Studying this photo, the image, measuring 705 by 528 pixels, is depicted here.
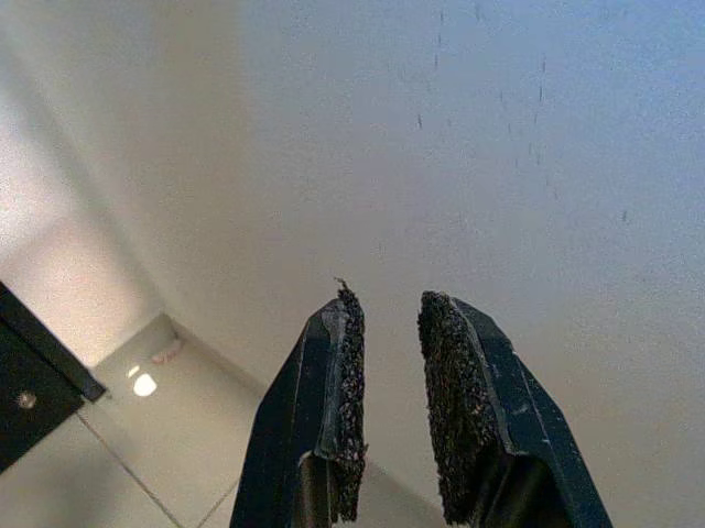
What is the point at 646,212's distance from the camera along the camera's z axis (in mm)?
207

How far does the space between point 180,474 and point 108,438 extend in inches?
7.67

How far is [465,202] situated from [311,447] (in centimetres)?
22.3

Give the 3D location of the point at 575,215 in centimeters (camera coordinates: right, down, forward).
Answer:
(11.8, -2.1, 22.9)

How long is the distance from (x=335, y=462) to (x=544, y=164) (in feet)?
0.66

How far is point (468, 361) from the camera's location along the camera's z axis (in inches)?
3.23

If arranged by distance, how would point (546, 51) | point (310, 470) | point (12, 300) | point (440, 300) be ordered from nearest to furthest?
point (310, 470)
point (440, 300)
point (546, 51)
point (12, 300)

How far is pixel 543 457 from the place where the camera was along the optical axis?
65mm

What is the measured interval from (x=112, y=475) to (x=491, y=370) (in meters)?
1.01

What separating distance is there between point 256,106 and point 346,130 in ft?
0.28

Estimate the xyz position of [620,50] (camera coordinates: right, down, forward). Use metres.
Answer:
(0.110, -0.083, 0.178)

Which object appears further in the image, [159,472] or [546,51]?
[159,472]

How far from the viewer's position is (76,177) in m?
0.75

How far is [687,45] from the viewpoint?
0.540 feet

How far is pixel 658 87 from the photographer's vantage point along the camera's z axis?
17.7 cm

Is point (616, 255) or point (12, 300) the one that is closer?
point (616, 255)

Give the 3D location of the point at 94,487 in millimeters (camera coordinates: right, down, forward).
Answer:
(-492, 449, 840)

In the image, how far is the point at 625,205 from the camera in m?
0.21

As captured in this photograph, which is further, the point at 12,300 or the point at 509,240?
the point at 12,300

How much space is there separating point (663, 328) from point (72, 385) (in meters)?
1.02

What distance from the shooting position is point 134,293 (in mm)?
856

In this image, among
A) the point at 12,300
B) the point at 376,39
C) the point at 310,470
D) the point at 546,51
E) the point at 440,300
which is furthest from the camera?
the point at 12,300

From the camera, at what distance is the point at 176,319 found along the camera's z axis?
0.81 metres
